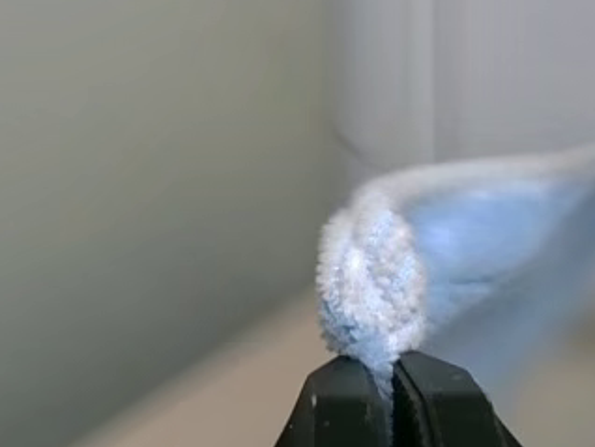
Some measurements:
Looking at this photo, what's the depth of the surface at (433, 393) (cm)? Use a full sentence. The camera's distance to the surface at (433, 393) comes out to 7.6 cm.
Looking at this photo, what's the depth of the surface at (378, 365) (cm)? Use a full sentence. The camera's distance to the surface at (378, 365) comes out to 9.0 cm.
Looking at this photo, what's the depth of the surface at (388, 290) (cm)? Use a full sentence. The camera's distance to the surface at (388, 290) comes out to 9.7 cm.
Looking at this photo, what's the depth of the surface at (371, 432) (cm)? Use a full sentence. The camera's distance to the surface at (371, 432) comes out to 7.2 cm.
Looking at this photo, what's the depth of the surface at (496, 436) (cm)? Use a full sentence. The camera's distance to the surface at (496, 436) comes out to 7.1 cm.
Looking at this photo, what's the depth of the surface at (405, 350) (cm)? Use a full sentence. The camera's distance to the surface at (405, 350) comes out to 9.2 cm.
What's the distance to the surface at (431, 72) from the camera position (cm)? Use a full sentence. Looking through the camera, the surface at (431, 72) is about 87.9 cm away.
What is the Euclidean distance between the surface at (433, 393) and the surface at (378, 365) (cm)? Reply in plain English. Straight-line distance, the surface at (433, 393) to the surface at (378, 365): 1.5 cm.
